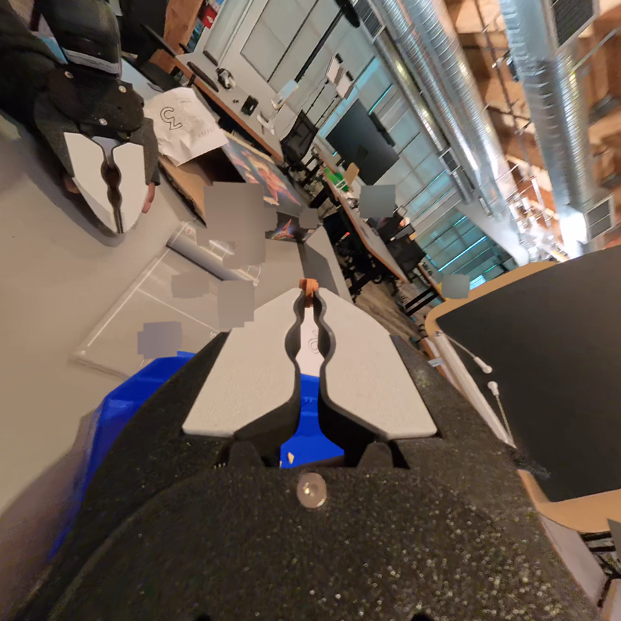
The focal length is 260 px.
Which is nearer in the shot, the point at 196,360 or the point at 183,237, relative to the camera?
the point at 196,360

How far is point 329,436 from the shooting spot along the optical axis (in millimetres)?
76

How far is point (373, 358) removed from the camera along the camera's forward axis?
85 millimetres

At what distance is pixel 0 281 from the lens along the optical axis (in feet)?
0.65

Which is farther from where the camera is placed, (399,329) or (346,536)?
(399,329)

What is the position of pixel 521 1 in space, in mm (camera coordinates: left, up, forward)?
(-1539, 2255, 1903)

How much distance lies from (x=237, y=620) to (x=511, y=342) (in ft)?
1.55

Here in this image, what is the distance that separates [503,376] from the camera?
0.37 meters

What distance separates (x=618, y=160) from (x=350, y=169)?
3.48 meters

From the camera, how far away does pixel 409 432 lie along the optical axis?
0.06 m

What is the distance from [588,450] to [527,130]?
608.1 centimetres

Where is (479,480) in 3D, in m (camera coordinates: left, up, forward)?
(-0.036, -0.036, 0.055)

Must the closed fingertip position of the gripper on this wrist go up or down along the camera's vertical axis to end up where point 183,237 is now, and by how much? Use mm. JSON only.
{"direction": "up", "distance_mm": 84}

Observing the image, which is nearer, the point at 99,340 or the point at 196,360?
the point at 196,360

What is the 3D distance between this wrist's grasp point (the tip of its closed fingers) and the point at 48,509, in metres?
0.19

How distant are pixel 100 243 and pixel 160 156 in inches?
11.18

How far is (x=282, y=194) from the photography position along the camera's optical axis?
23.98 inches

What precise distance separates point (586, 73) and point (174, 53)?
161.97 inches

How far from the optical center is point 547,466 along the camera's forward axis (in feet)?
0.95

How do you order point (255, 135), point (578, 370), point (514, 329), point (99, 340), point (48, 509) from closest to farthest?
point (48, 509)
point (99, 340)
point (578, 370)
point (514, 329)
point (255, 135)

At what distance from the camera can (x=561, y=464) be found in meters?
0.29

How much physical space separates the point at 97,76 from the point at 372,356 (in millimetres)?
369

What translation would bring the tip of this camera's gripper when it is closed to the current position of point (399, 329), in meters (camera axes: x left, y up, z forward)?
(-1.398, -0.310, 3.929)

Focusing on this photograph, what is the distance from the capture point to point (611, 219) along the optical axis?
3.31m

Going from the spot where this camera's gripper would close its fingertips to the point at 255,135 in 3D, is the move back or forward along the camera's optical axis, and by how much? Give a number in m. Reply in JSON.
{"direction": "forward", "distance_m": 1.547}

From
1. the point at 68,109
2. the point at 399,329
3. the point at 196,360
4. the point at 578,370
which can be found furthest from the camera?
the point at 399,329

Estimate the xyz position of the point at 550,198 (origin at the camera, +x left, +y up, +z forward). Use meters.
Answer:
(-4.401, 2.050, 4.781)
